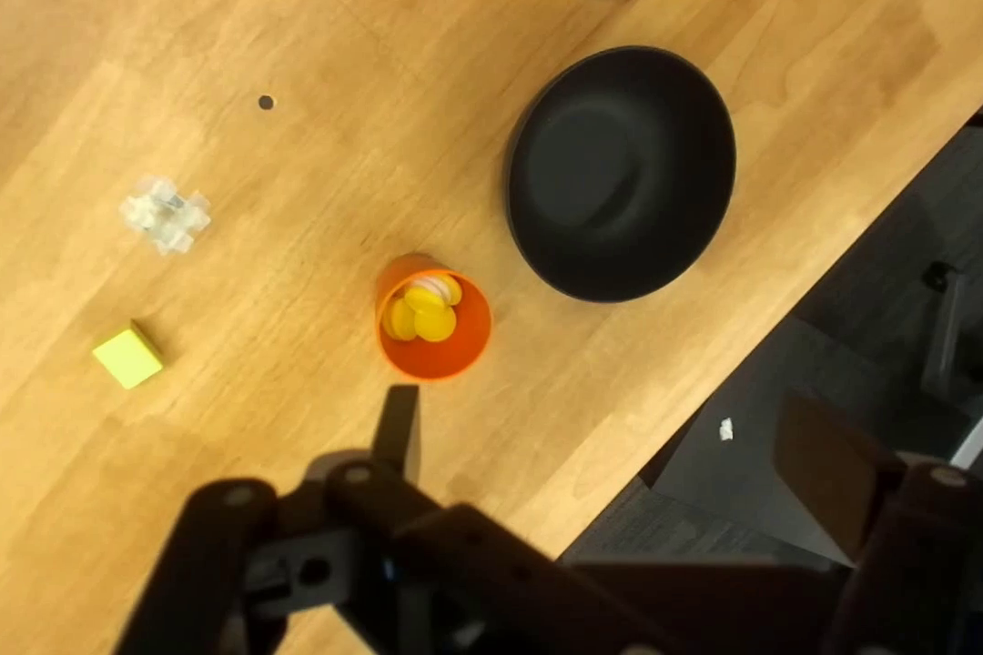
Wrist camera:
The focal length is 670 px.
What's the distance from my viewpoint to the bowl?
51.2 centimeters.
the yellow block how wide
3.4 centimeters.
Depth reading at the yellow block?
44.3 centimeters.
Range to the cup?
45.6 centimeters.
